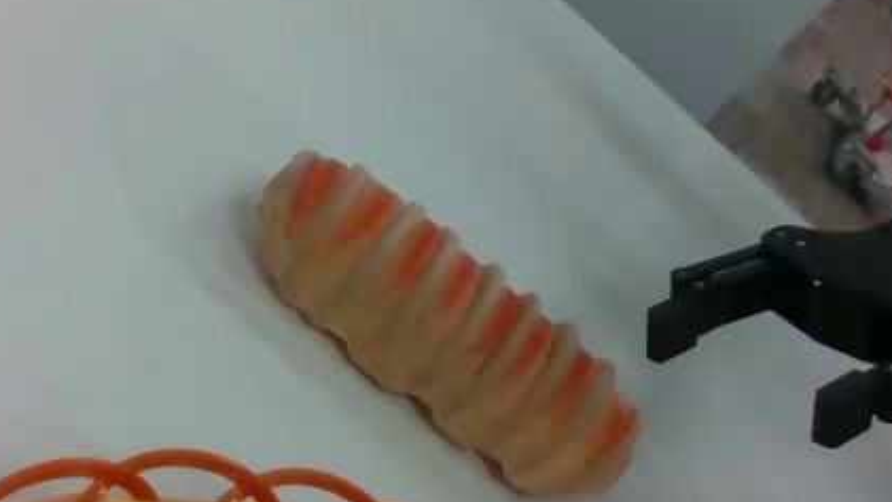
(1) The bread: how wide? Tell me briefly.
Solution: From the image, the width of the bread is estimated at 5.1 centimetres.
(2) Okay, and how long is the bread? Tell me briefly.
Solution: Judging from the image, the bread is about 13.6 centimetres long.
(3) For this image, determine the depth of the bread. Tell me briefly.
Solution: Looking through the camera, the bread is about 37.4 centimetres away.
